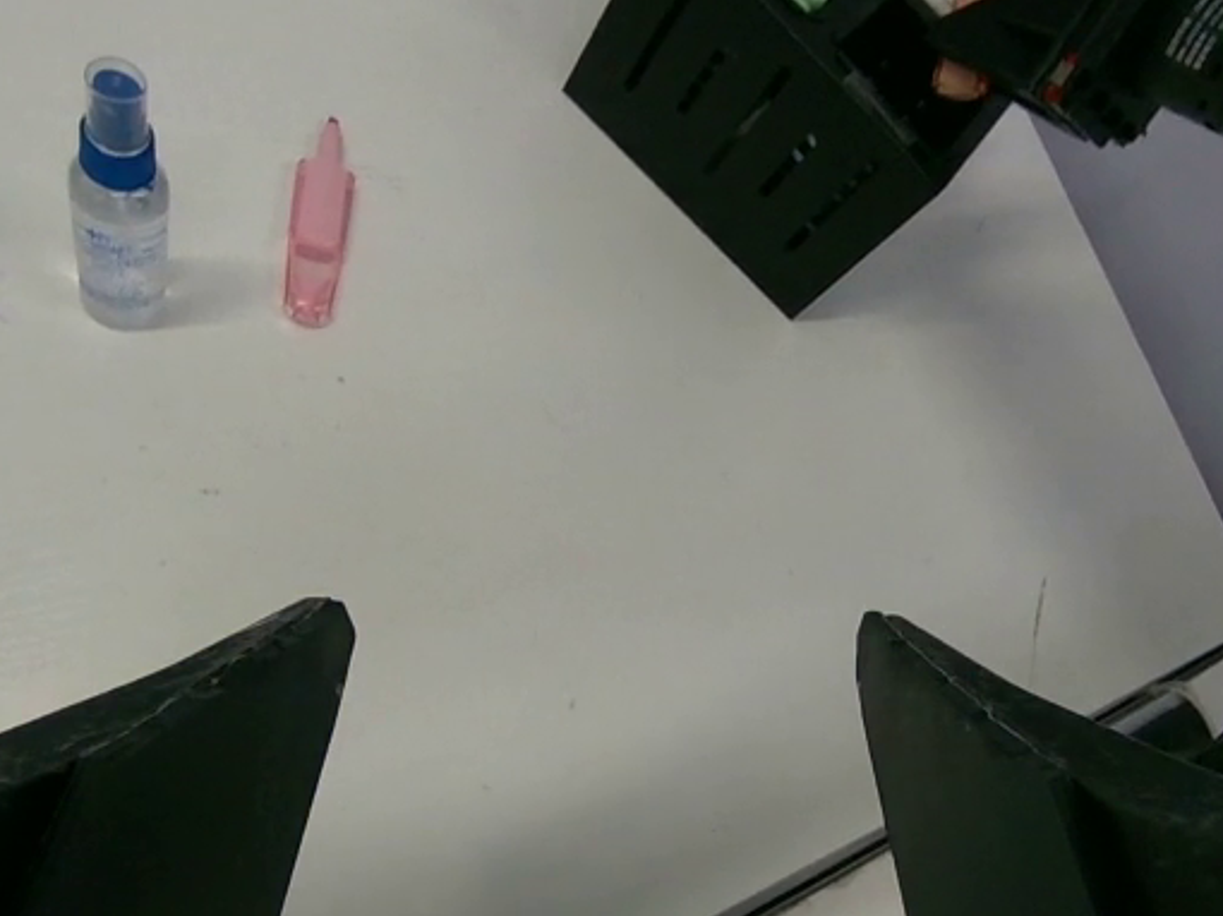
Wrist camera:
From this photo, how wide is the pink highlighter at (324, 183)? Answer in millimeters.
Looks like 25 mm.
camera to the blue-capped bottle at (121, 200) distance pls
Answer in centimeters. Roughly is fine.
I'd say 32 cm.
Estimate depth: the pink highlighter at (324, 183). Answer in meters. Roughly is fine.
Close to 0.44 m.
